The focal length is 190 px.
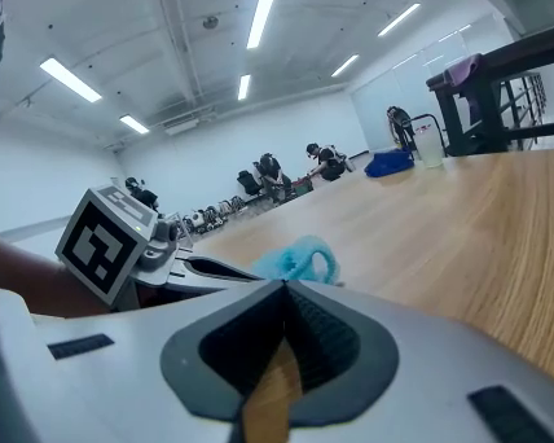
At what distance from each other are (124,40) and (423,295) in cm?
365.6

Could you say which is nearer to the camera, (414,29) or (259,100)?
(414,29)

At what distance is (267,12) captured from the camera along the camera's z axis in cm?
151.0

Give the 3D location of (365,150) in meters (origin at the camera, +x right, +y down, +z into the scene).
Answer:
(3.050, -2.343, 6.000)

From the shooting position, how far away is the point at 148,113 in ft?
12.714

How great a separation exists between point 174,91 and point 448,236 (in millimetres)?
5152

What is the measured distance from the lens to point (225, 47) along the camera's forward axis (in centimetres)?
284.7

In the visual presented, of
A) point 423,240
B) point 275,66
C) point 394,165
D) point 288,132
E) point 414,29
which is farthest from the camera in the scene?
point 288,132

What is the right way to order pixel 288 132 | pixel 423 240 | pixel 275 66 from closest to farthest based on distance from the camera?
1. pixel 423 240
2. pixel 275 66
3. pixel 288 132

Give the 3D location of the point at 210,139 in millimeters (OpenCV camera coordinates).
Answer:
(-1941, -2309, 5115)

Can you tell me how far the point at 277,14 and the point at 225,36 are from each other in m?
1.056

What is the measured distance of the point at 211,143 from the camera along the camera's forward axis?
16.880 ft

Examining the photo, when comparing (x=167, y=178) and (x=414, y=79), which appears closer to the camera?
(x=414, y=79)

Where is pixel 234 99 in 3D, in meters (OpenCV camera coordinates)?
(-1.168, -3.250, 4.543)

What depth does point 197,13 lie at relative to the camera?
1.765 metres

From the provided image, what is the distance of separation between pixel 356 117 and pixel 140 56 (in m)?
6.259

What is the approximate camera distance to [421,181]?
417 millimetres

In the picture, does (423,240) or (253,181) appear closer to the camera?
(423,240)

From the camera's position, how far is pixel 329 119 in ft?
18.473

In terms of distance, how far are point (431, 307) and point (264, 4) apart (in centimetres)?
276.6

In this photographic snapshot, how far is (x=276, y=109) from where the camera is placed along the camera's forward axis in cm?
530.0

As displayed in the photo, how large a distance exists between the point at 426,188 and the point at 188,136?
5891mm

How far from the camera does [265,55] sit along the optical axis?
11.728ft
